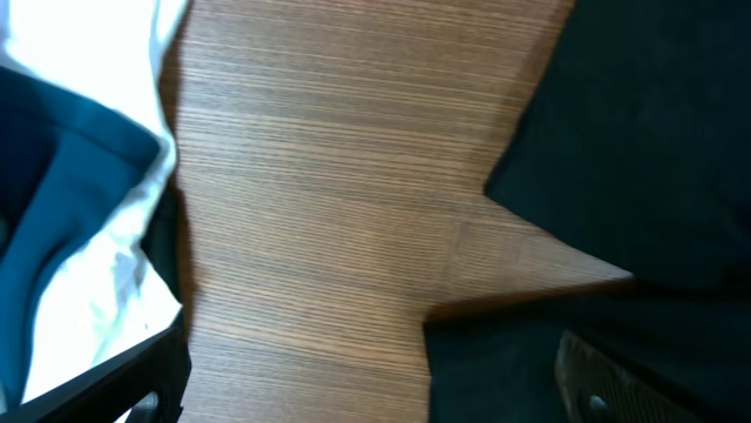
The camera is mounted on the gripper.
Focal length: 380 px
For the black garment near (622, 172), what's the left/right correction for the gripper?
Right: 13.8 cm.
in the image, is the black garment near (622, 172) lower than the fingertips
No.
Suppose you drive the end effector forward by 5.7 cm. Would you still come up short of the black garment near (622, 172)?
Yes.
